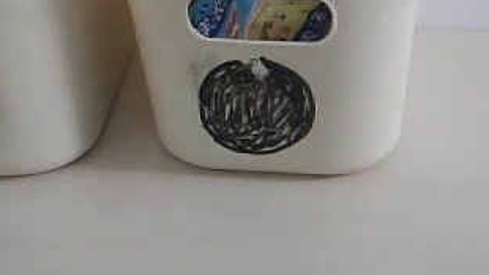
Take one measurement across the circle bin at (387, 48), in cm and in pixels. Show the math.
Real span ≈ 15.8 cm
Opposite edges: (133, 16), (415, 16)
Apparent span = 415 - 133 = 282 px
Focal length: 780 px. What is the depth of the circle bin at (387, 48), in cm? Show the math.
Depth = focal length * real span / apparent span = 780 * 15.8 / 282 = 43.7 cm
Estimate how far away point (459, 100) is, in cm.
55.8
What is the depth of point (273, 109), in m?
0.448
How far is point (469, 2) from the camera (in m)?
0.651
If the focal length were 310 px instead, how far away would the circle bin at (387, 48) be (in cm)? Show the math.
Depth = focal length * real span / apparent span = 310 * 15.8 / 282 = 17.4 cm
